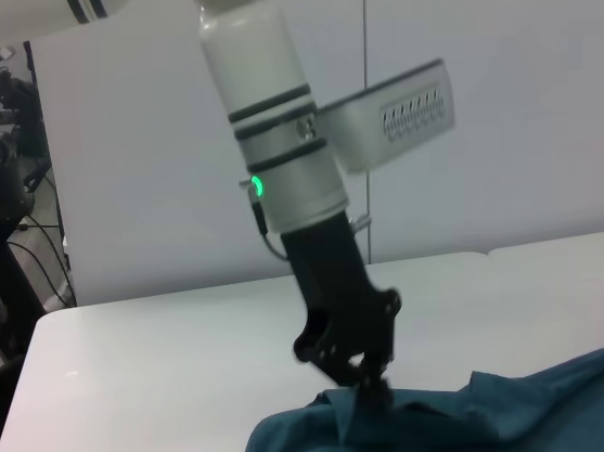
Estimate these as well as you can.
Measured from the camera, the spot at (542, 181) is 34.4 inches away.
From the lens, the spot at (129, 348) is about 27.3 inches away.
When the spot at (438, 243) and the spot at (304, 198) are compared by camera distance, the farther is the spot at (438, 243).
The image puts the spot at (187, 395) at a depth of 23.7 inches.
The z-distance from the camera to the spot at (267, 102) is 15.6 inches.
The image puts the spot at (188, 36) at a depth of 28.6 inches.
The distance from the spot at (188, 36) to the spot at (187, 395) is 15.1 inches.
